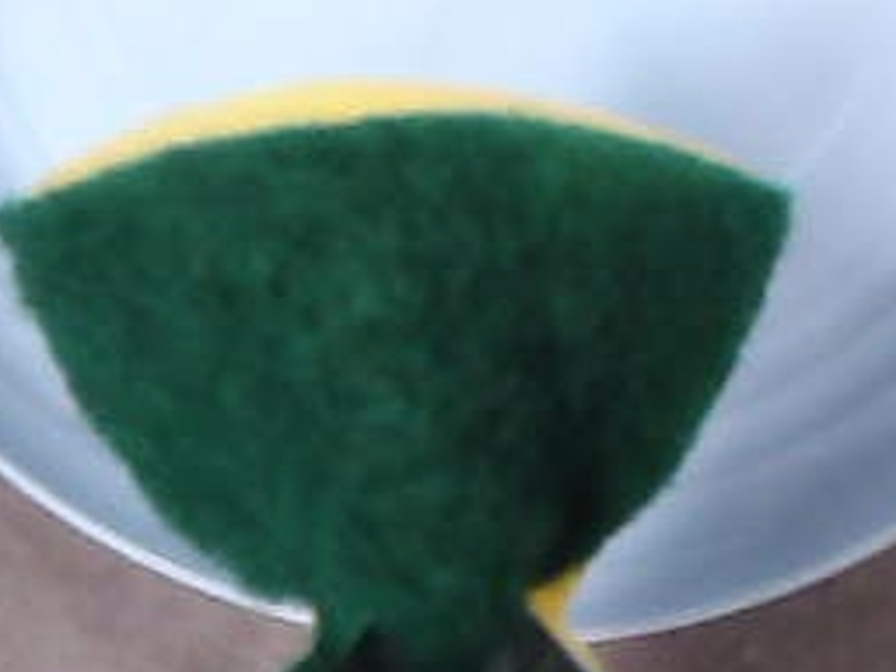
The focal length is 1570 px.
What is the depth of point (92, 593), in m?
0.243
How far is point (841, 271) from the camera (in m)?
0.235
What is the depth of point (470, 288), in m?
0.127
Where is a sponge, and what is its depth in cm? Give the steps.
Position in the image: (397, 351)
Opposite edges: (166, 516), (554, 117)
Apparent size = √((554 - 166)² + (516 - 117)²) = 557 px
Actual size ≈ 4.8 cm
Depth = focal length × actual size / apparent size = 1570 × 4.8 / 557 = 13.5 cm
